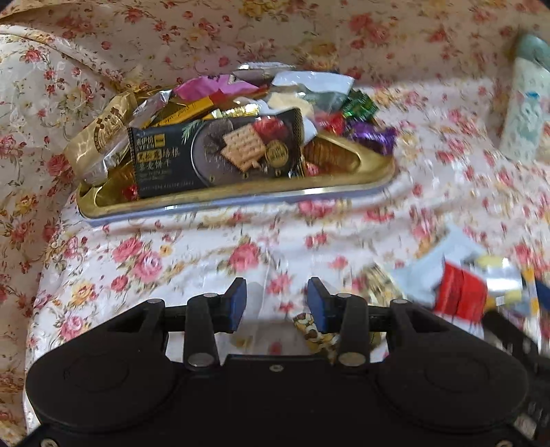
Could you estimate how far the spot at (165, 272) is from the camera? In centimetres, please. Return JSON. -> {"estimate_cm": 18.2}
What's the distance from my viewpoint to the spot at (305, 121)? In centimetres, please. Return JSON. -> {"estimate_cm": 19.7}
From this vantage point, how far off is the spot at (413, 149)? In centimetres, please. Return JSON. -> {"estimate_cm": 23.2}
Find out if the spot at (409, 341) is farther than 3.2 cm from the camera
Return JSON. -> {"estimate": true}
